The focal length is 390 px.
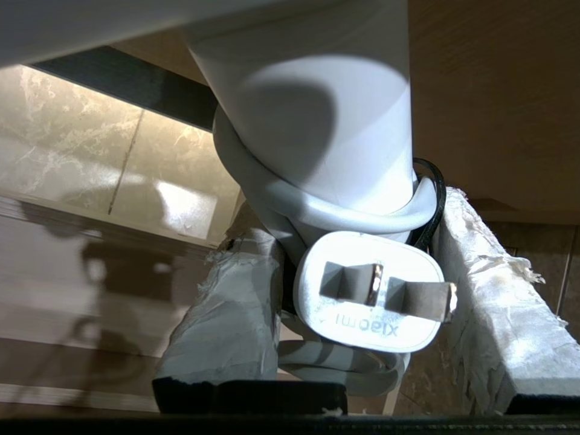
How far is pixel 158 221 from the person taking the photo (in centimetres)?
78.8

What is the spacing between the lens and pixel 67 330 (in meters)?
0.498

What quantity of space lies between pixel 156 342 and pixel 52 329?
0.121 metres

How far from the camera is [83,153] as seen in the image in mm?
742

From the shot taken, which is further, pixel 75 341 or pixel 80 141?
pixel 80 141

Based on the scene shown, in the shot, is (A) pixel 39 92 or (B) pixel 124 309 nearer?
(B) pixel 124 309

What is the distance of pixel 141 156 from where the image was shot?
77.6 cm

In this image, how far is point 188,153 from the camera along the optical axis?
807mm

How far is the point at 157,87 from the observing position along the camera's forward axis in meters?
0.550

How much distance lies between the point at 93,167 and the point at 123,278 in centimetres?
32.3

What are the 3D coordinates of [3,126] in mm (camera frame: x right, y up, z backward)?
(-483, 154, -700)

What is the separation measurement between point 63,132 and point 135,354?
43.7 centimetres

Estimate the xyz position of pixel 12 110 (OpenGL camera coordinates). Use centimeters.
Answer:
(-47.0, 18.2, -70.5)

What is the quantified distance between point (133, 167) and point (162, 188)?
0.065 metres

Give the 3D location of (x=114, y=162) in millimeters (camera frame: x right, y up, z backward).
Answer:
(-327, 104, -761)

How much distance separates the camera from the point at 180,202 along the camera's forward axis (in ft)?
2.638

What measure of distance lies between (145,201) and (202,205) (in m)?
0.107

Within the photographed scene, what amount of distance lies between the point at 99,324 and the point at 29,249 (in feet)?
0.395

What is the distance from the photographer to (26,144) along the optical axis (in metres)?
0.712

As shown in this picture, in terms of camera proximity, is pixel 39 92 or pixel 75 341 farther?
pixel 39 92

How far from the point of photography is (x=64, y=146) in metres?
0.732
